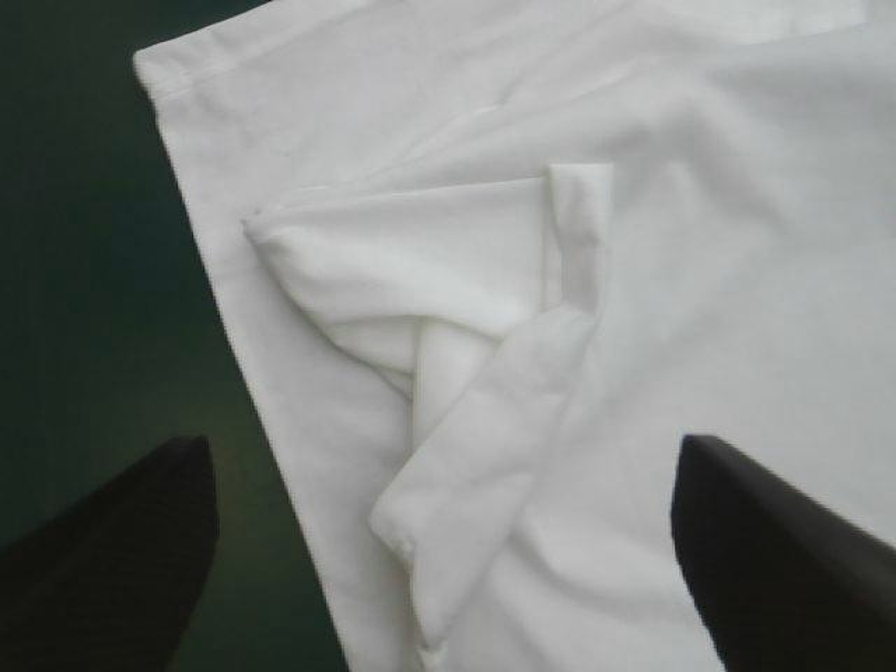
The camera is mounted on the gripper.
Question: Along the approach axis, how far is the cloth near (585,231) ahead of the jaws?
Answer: Estimated 19.0 cm.

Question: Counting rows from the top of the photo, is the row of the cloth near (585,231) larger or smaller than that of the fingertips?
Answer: The row number is smaller for the cloth near (585,231).

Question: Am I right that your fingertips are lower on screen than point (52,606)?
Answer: No.

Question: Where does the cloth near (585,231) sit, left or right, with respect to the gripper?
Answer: The cloth near (585,231)? right.

